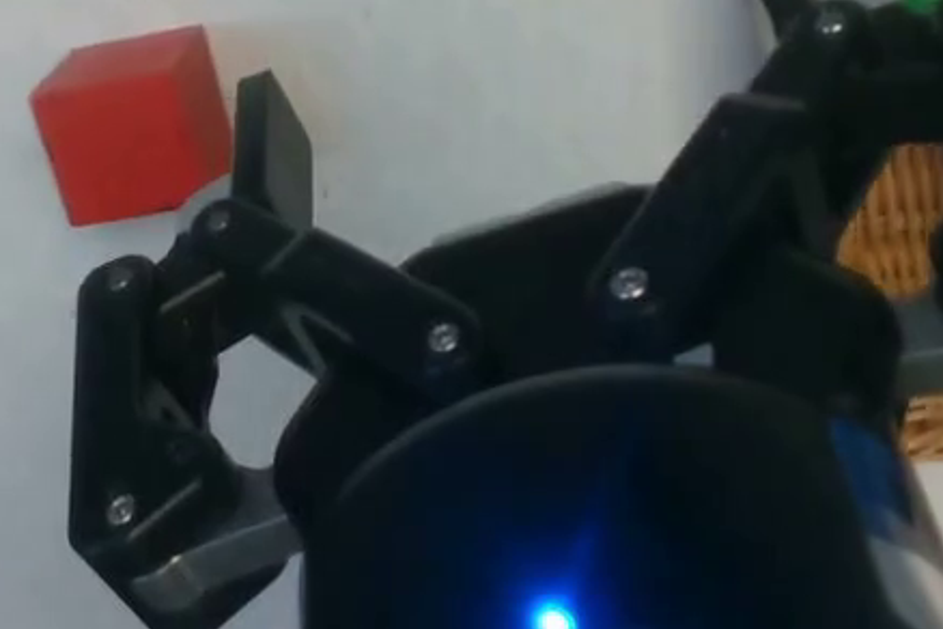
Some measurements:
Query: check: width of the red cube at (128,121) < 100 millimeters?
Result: Yes.
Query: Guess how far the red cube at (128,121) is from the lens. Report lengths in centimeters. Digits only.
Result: 42.0
